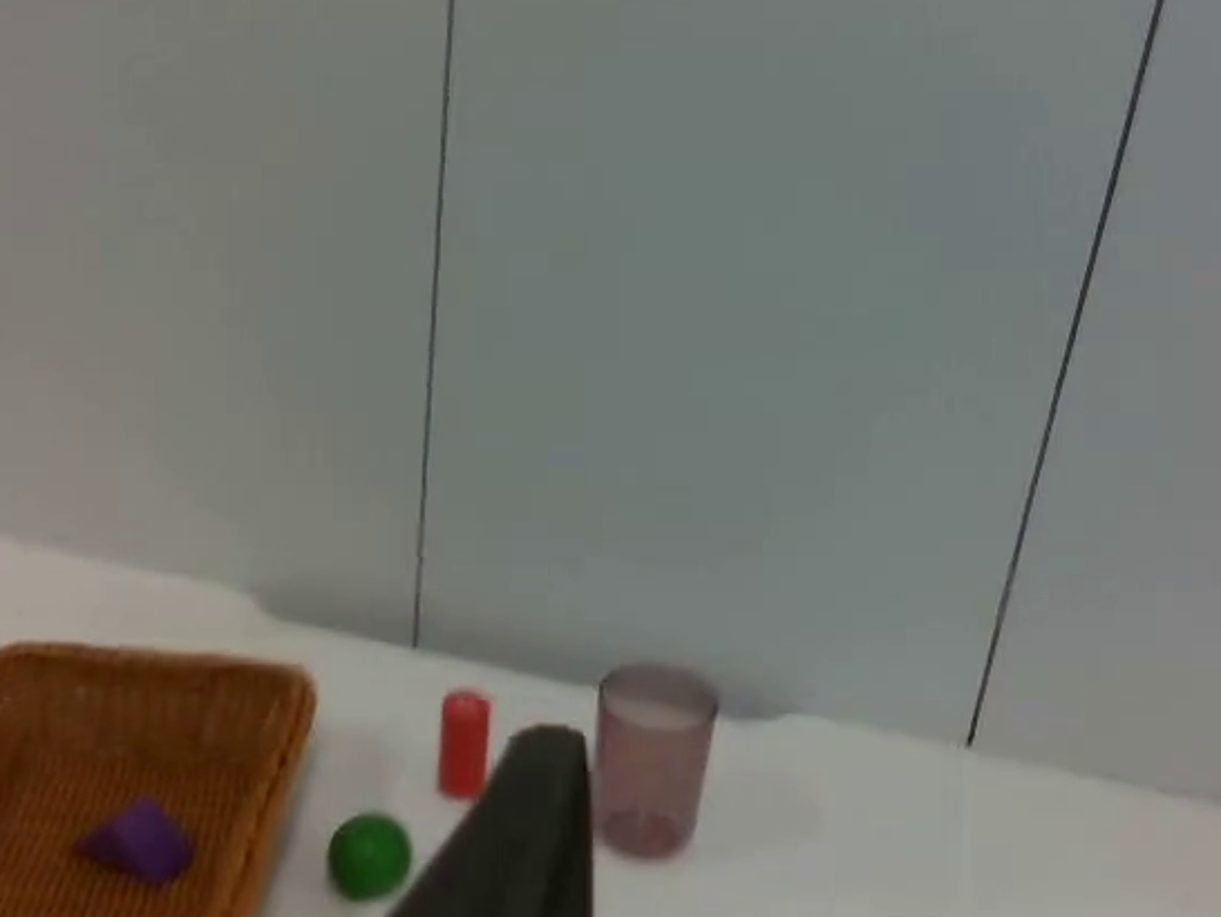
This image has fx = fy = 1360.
Is the purple block at x=139, y=839 more than 1 inch in width? Answer: Yep.
Say how far the purple block at x=139, y=839 is from the basket at x=74, y=689. Round it. Answer: 5 inches.
For this image, determine the depth of the basket at x=74, y=689. Round it. Answer: 31 inches.
Tell me the distance from the camera to the purple block at x=139, y=839. Round it. Answer: 28 inches.
